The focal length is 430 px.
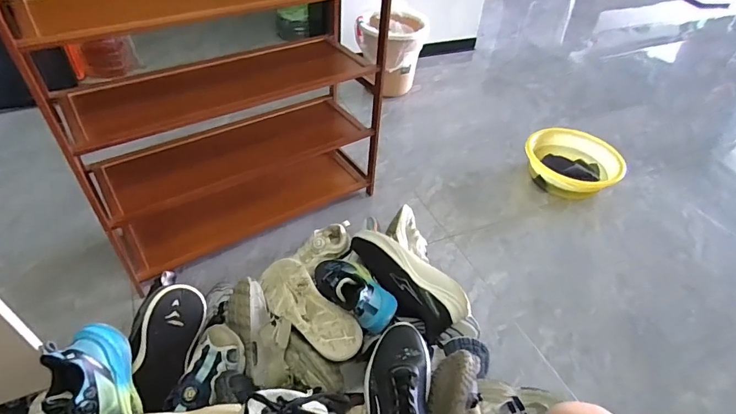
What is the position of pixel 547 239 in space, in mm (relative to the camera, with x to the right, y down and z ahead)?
(507, 91, 1202)

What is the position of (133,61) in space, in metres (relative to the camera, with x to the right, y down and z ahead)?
(-0.896, -0.555, 1.625)

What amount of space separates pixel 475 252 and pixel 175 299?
0.739 metres

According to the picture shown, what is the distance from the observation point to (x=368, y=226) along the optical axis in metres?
1.057

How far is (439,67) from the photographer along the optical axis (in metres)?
1.748

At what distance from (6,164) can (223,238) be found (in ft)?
2.391

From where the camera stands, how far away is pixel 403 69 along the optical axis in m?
1.574

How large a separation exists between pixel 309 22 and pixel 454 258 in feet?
4.489

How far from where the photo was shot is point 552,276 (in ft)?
3.526

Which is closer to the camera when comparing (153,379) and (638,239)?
(153,379)

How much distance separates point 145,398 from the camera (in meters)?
0.723

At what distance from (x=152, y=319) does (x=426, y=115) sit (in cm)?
120.8

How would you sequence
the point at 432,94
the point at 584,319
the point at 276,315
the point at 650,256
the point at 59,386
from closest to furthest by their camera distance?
1. the point at 59,386
2. the point at 276,315
3. the point at 584,319
4. the point at 650,256
5. the point at 432,94

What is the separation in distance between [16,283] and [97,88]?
1.583 ft

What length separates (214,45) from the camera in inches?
82.27

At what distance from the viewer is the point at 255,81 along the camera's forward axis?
3.301ft

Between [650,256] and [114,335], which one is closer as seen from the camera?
[114,335]

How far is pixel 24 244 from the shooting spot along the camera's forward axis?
1056mm

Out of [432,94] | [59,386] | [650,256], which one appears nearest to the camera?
[59,386]

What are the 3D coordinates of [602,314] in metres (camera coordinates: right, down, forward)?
(0.563, 0.259, 1.023)

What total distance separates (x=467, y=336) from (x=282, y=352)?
377mm

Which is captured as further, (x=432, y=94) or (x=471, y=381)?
(x=432, y=94)

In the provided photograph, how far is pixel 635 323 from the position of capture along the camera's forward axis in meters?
1.003
